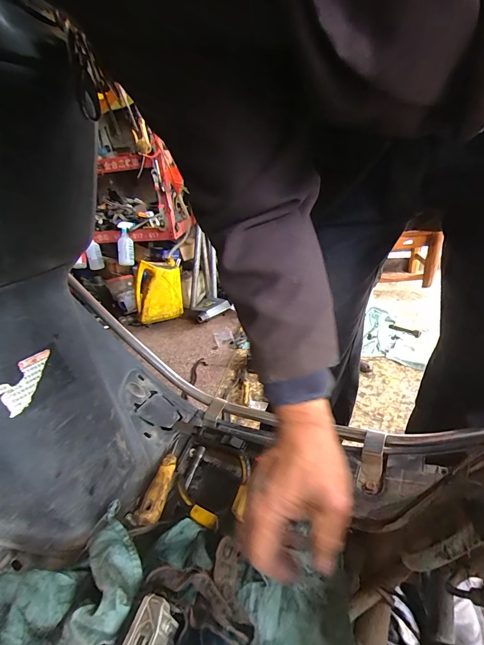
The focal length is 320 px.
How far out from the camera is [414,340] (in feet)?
4.221

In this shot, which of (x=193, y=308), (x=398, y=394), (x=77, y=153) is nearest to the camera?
(x=77, y=153)

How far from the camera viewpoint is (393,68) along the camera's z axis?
0.481 ft

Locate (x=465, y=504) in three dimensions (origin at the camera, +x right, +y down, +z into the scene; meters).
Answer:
(0.238, 0.194, 0.342)

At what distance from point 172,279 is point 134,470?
129.8 centimetres

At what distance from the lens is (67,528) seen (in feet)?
1.212

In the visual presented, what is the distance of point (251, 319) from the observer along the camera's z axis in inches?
11.72

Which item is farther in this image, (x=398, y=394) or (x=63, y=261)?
(x=398, y=394)

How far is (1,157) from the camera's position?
10.05 inches

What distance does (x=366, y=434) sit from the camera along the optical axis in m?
0.432

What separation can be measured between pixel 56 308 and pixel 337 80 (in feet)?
1.185

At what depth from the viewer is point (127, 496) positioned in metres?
0.416

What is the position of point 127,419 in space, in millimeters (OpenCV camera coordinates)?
(-180, 153, 506)

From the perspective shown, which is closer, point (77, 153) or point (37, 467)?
point (77, 153)

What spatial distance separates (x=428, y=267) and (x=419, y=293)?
15.0cm

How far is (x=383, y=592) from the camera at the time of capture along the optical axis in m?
0.342

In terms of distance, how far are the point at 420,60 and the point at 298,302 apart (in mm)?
172

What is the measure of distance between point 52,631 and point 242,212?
39.2cm

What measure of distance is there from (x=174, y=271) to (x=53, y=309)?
1.307 m

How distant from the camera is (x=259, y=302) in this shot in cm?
28.8

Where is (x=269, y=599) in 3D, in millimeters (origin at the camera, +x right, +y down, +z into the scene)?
(25, 255, 295)

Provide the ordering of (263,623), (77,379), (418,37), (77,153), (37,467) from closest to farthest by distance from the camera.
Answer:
(418,37) → (263,623) → (77,153) → (37,467) → (77,379)

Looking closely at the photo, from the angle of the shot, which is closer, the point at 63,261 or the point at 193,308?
the point at 63,261
